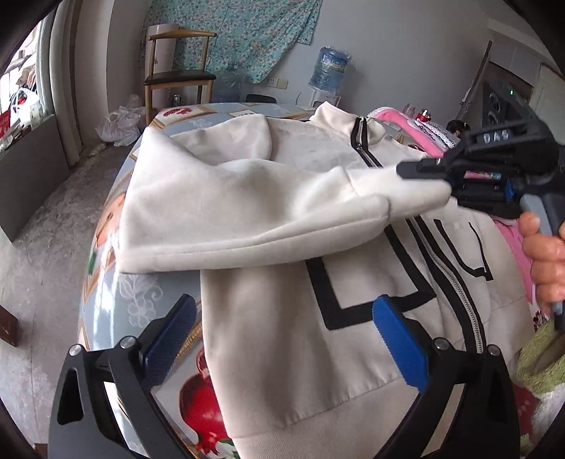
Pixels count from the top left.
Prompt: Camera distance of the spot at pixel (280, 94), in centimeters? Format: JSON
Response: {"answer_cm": 159}

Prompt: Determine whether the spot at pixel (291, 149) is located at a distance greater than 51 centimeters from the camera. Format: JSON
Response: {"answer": false}

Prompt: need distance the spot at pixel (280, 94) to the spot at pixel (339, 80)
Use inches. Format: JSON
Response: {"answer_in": 21}

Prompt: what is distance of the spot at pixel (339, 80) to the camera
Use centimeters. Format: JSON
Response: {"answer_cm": 139}

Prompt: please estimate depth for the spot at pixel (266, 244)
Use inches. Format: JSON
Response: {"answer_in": 5}

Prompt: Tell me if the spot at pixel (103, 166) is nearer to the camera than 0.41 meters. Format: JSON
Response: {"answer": false}

